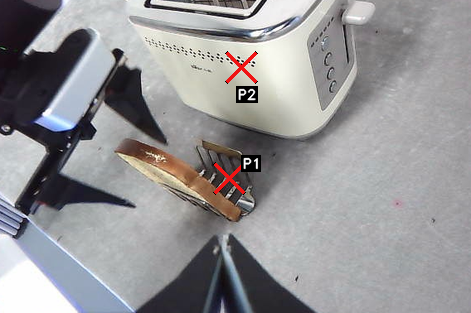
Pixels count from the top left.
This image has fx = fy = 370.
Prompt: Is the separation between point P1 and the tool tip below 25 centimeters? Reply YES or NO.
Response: NO

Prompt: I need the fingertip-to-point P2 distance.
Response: Around 29.6 centimeters

